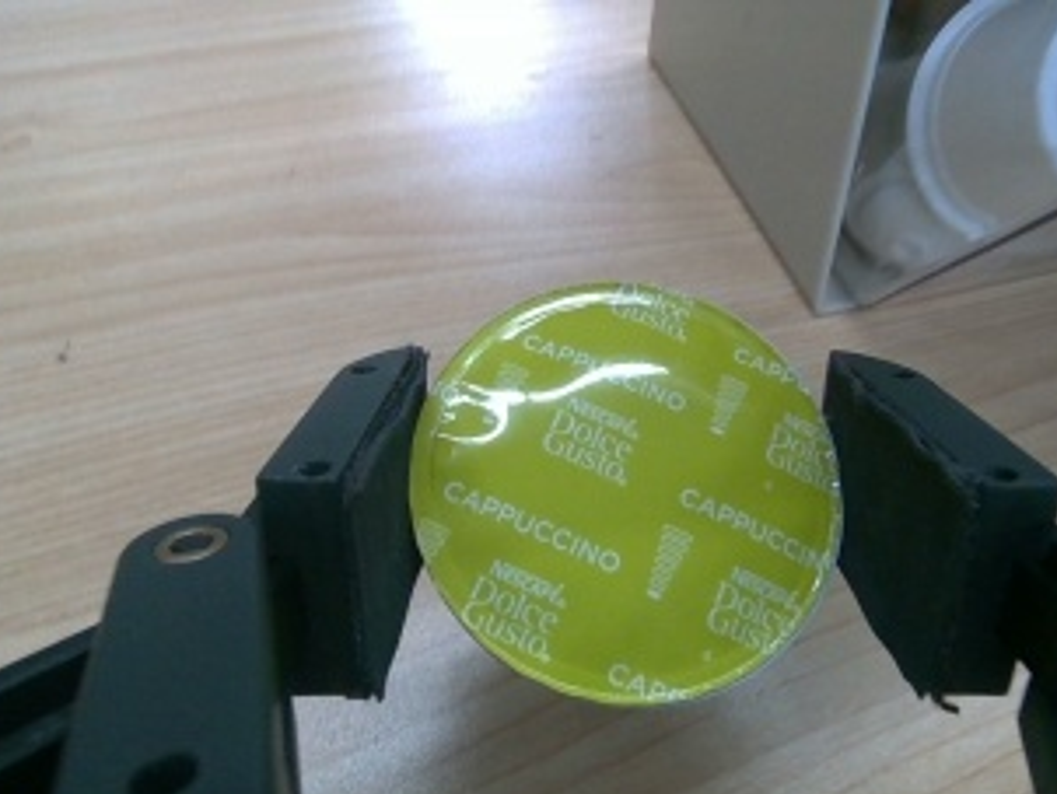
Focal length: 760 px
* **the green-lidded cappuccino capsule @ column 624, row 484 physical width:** 4.8 cm.
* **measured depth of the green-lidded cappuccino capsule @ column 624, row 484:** 8.3 cm.
